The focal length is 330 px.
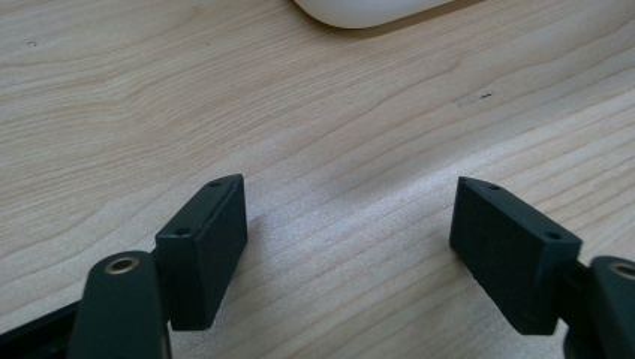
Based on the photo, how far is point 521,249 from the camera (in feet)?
0.209

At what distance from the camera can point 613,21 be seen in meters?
0.162

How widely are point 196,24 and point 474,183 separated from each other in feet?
0.487

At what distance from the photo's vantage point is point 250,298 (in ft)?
0.324

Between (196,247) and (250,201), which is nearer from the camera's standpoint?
(196,247)

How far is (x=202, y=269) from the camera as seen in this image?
0.208 feet

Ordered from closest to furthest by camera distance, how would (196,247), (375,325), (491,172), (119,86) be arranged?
(196,247), (375,325), (491,172), (119,86)

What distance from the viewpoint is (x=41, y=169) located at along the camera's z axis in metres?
0.120

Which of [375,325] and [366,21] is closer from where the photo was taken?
[375,325]

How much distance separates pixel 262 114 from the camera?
0.133 meters

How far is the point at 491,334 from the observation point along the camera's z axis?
93 mm

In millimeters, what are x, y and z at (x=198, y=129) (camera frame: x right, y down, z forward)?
(-48, -20, 130)

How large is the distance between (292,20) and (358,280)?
0.425 feet

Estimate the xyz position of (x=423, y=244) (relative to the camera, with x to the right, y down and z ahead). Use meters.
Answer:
(0.035, 0.021, 0.107)

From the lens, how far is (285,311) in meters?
0.097

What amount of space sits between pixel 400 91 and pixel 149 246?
0.372 feet
